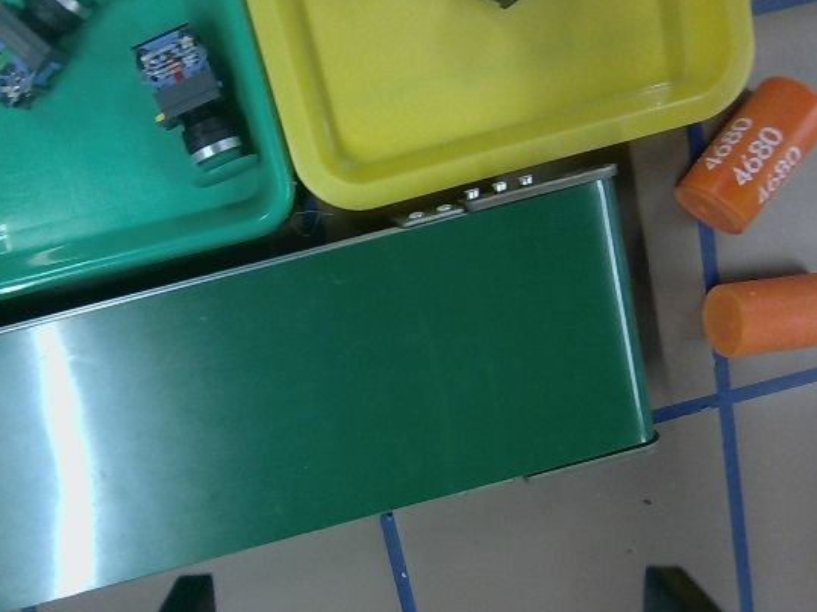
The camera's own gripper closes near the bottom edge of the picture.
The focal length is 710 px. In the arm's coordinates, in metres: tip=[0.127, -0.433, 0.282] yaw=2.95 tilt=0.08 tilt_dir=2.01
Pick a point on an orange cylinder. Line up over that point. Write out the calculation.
Orange cylinder: pixel (772, 132)
Spot straight below the gripper: (377, 374)
Offset right in the picture ≈ 0.223 m
Offset up in the picture ≈ 0.122 m
Picture right, in the arm's axes = (cos(yaw), sin(yaw)) = (cos(2.95), sin(2.95)) = (-0.982, 0.190)
Picture up, in the arm's axes = (-sin(yaw), cos(yaw)) = (-0.190, -0.982)
Move = offset right · picture right + offset up · picture up = 0.223 · (-0.982, 0.190) + 0.122 · (-0.190, -0.982) = (-0.242, -0.077) m
Goal = tip + move = (0.127, -0.433) + (-0.242, -0.077) = (-0.115, -0.510) m
Distance to move = √((-0.242)² + (-0.077)²) = 0.254 m
Lined up to begin with (within 0.02 m)? 0.254 ≥ 0.02, so no
